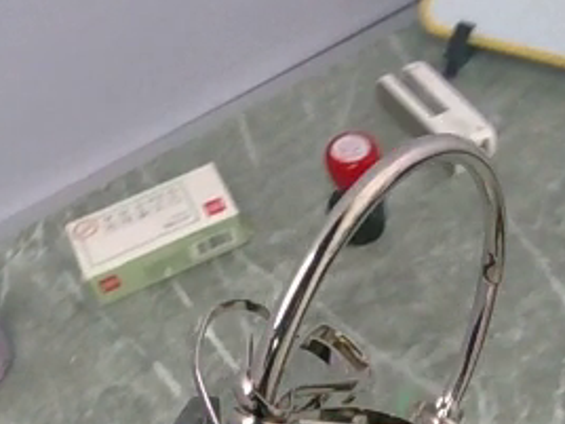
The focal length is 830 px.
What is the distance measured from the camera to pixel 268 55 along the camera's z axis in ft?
2.330

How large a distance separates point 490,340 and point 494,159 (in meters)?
0.157

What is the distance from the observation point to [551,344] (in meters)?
0.504

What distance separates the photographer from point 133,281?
559 mm

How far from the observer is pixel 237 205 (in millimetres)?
613

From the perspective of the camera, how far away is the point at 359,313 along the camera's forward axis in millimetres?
537

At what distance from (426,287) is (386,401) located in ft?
0.292

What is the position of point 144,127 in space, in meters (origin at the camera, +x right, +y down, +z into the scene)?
(-0.111, -0.066, 0.681)

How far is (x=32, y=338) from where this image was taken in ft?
1.824

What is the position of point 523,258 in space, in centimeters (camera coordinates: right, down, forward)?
(16.1, 3.2, 55.0)

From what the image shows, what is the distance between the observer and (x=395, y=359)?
0.510 m

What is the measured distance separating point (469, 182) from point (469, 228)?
43 mm

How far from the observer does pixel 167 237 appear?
0.551m

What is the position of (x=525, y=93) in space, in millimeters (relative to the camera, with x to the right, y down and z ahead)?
(188, -89, 651)

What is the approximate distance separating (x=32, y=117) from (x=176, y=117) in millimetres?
122

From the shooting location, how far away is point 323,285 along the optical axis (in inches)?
21.85
